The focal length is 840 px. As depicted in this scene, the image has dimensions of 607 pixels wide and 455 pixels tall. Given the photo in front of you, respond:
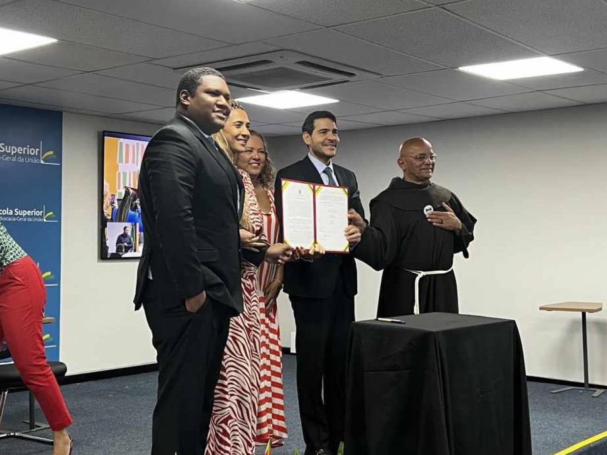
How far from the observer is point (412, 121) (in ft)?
24.0

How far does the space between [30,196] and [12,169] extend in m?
0.26

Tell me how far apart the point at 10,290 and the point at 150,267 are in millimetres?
1543

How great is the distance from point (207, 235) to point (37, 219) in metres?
4.20

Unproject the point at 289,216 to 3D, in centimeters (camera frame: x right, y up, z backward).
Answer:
(-6, 4, -333)

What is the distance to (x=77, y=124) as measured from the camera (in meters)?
6.71

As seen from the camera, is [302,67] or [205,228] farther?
[302,67]

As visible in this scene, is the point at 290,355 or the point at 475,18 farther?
the point at 290,355

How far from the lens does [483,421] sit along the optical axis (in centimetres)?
247

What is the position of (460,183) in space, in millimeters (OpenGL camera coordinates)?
(1368, 383, -7257)

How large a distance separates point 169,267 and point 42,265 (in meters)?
4.28

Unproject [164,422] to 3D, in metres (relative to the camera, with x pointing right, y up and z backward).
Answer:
(-0.43, -0.60, -2.60)

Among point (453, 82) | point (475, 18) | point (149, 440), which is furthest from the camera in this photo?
point (453, 82)

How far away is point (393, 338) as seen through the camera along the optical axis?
7.90 ft

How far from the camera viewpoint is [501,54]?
4639 mm

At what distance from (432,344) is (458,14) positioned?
2014mm

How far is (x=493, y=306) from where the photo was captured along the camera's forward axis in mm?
7035

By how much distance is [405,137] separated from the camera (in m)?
7.55

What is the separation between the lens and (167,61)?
4706mm

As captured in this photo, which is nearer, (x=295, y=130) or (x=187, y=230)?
(x=187, y=230)

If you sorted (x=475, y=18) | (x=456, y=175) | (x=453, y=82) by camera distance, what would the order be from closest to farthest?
(x=475, y=18) → (x=453, y=82) → (x=456, y=175)

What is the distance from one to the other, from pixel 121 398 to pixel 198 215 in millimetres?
3712

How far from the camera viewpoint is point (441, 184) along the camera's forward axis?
296 inches
